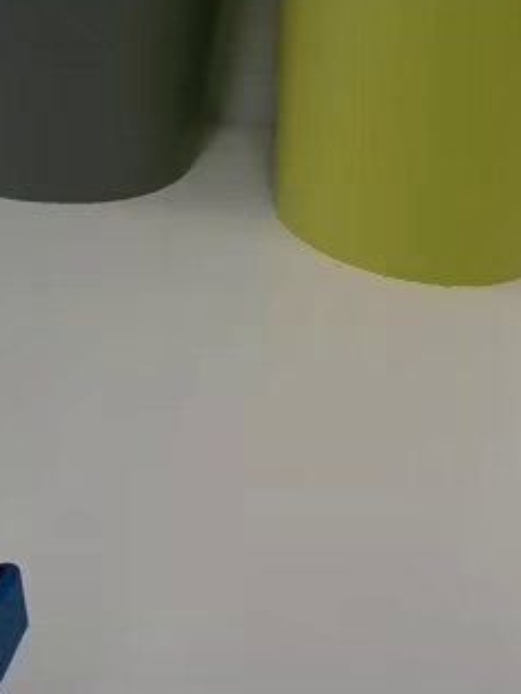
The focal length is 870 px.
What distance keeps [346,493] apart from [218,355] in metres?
0.089

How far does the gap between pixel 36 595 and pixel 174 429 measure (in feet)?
0.271

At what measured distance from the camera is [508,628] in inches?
9.83

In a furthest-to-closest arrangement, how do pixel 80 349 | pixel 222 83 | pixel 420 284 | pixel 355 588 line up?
1. pixel 222 83
2. pixel 420 284
3. pixel 80 349
4. pixel 355 588

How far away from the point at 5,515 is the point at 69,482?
2.3cm

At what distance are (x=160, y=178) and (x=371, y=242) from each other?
0.130m

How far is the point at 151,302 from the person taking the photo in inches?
14.97

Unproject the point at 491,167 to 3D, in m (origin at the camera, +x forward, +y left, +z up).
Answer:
(0.391, -0.106, 0.083)

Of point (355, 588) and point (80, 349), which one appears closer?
point (355, 588)

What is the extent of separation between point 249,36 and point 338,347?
272mm

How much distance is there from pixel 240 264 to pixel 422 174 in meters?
0.096

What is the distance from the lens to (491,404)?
1.135ft

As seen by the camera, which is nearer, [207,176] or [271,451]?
[271,451]

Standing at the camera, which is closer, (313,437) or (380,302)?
(313,437)

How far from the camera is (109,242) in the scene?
0.424m

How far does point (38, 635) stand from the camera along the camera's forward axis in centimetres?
23.3

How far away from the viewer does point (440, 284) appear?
42.8 cm

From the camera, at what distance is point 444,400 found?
34.4 centimetres

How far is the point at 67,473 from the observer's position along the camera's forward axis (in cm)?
28.6

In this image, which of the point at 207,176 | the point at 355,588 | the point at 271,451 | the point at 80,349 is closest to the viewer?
the point at 355,588

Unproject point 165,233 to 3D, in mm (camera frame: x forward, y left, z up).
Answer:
(438, 47, 57)

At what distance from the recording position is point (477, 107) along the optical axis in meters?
0.374

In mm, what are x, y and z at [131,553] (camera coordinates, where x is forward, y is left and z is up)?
(260, 37, -60)
